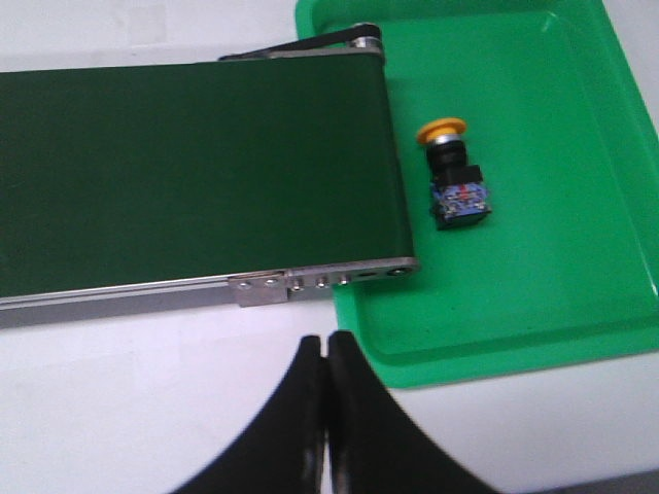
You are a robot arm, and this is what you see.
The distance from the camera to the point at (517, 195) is 0.394 metres.
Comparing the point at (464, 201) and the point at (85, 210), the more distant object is the point at (464, 201).
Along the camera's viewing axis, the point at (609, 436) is 0.333 metres out.
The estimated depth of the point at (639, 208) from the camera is 0.388 metres.
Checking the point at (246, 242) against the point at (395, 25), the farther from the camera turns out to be the point at (395, 25).
